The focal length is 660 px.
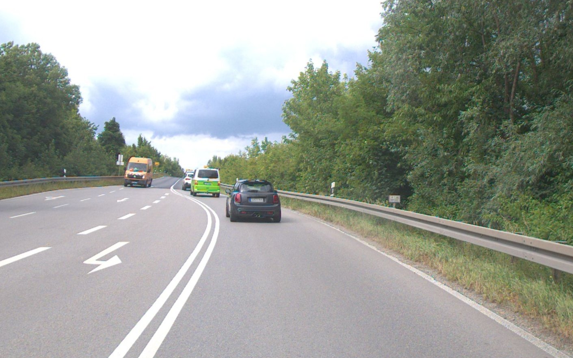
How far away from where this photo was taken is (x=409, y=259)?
39.6 ft

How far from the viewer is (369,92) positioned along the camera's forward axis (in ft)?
98.2

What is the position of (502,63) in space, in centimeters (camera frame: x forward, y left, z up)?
(1836, -607, 311)

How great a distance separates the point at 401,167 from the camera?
2792cm

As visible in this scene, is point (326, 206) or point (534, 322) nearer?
point (534, 322)

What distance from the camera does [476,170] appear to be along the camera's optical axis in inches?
684

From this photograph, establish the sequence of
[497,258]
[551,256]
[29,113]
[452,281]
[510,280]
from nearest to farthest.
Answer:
1. [551,256]
2. [510,280]
3. [452,281]
4. [497,258]
5. [29,113]

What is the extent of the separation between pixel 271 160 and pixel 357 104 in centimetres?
2072

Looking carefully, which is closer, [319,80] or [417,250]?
[417,250]

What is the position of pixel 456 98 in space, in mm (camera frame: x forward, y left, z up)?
(20719, -5394, 2433)

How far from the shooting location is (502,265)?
955 centimetres

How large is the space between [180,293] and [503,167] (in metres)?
10.0

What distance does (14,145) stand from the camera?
53205 millimetres

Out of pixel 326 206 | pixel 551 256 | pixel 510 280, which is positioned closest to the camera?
pixel 551 256

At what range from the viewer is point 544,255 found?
8150mm

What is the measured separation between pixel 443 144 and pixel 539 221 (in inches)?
353

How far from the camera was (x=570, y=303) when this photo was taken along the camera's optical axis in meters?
6.86

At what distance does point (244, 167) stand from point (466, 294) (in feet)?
173

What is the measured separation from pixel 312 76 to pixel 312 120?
247 centimetres

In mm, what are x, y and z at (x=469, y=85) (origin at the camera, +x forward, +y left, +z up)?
(19855, -5551, 2697)

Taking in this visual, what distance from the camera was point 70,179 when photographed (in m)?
50.7

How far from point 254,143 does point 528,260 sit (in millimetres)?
52904
